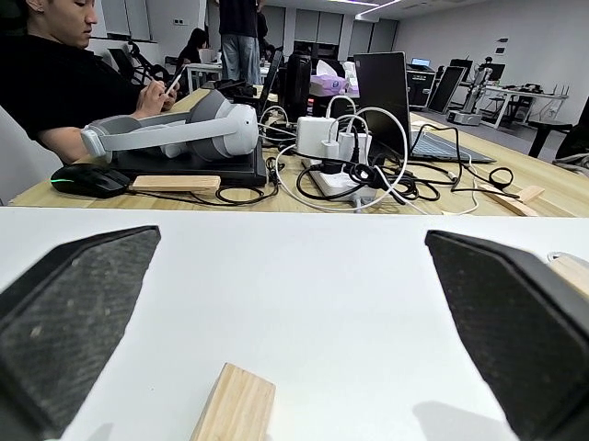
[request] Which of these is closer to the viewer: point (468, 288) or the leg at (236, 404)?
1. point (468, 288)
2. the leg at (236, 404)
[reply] 1
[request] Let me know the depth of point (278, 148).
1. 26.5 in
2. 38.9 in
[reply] 1
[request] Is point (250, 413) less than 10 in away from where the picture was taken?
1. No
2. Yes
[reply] 2
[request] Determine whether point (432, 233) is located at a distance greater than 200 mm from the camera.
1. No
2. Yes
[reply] 1
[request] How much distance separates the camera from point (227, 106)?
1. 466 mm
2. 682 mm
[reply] 1
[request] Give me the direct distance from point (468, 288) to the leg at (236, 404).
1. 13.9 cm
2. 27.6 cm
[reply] 1
